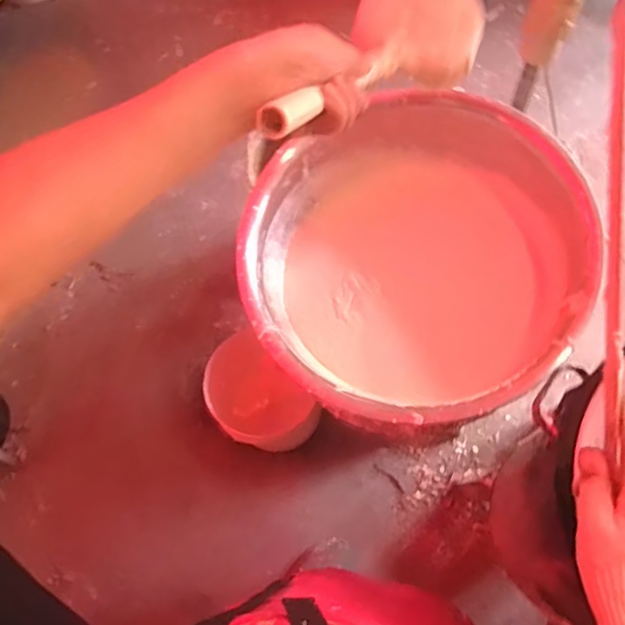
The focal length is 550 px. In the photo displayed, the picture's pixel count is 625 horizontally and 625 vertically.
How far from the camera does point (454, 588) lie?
1.249 metres

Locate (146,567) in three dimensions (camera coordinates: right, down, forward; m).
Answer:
(-0.401, 0.615, 1.340)

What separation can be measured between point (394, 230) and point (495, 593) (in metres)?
0.861

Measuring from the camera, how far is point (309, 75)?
360 mm

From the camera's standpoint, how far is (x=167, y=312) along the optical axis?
5.011 ft

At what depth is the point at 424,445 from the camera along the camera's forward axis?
1358mm

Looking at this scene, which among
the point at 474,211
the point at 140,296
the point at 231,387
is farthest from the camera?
the point at 140,296

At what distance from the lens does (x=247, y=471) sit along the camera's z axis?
1407 millimetres

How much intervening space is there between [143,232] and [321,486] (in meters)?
0.867

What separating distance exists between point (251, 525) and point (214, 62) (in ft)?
4.045

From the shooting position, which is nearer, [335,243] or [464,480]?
[335,243]

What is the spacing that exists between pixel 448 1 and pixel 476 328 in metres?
0.544

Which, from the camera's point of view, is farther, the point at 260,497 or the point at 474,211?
the point at 260,497

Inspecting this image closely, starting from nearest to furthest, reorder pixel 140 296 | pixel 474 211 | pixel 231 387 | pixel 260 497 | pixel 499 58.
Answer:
pixel 474 211 < pixel 231 387 < pixel 260 497 < pixel 140 296 < pixel 499 58

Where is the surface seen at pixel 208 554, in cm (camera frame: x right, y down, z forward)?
(-25.3, 59.0, 134.6)

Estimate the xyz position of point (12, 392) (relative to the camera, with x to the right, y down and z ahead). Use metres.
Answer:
(-0.771, 0.206, 1.456)

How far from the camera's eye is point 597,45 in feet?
5.573

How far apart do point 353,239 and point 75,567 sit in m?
1.058

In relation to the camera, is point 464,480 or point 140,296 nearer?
point 464,480

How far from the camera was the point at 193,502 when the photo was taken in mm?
1397

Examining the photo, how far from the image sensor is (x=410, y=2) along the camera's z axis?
1.660 feet

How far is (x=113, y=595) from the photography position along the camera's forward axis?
131.6 centimetres

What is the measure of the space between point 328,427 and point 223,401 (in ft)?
1.031
